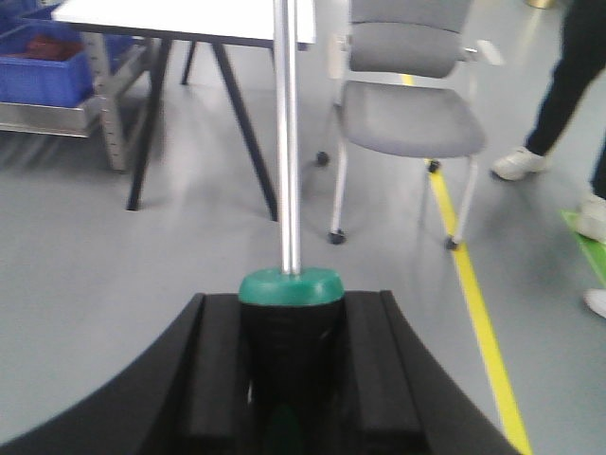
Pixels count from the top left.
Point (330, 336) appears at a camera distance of 0.1 m.
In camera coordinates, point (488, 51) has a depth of 1.6 m.
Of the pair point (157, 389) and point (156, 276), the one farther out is point (156, 276).
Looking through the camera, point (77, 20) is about 1.3 m away.
